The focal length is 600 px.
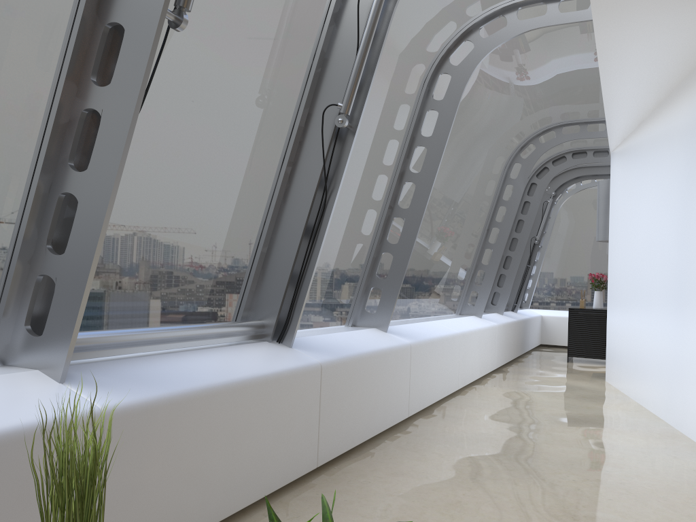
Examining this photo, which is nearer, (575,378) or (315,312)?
(315,312)

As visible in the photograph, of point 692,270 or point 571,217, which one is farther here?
point 571,217

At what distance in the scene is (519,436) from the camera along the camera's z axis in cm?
449

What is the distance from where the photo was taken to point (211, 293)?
3161 mm

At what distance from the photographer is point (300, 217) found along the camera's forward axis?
3.35 metres

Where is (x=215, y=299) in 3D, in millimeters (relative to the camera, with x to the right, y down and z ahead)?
(-707, 204, 3208)

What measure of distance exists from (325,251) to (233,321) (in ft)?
3.21

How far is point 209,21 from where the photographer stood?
8.40 feet

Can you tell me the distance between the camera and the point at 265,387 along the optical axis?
2830 millimetres

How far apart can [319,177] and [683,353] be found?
346cm

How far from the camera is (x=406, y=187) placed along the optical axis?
509 cm

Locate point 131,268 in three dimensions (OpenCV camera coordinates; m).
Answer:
(-0.94, 0.03, 2.61)

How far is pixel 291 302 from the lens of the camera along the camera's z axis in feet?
11.2

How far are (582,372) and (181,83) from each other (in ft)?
24.1

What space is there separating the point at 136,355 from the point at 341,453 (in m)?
1.54

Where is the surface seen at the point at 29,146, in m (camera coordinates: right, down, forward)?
(-1.07, -0.39, 2.03)

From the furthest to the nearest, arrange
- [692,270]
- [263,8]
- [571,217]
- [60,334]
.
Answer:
[571,217] > [692,270] > [263,8] > [60,334]

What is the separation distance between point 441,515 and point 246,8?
2.52 m

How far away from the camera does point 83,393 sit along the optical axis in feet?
6.63

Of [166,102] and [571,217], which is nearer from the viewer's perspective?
[166,102]

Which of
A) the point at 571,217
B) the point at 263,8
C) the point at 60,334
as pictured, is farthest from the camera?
the point at 571,217

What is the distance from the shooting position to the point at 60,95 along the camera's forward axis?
2.02 metres

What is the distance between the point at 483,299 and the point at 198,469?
6.09 m
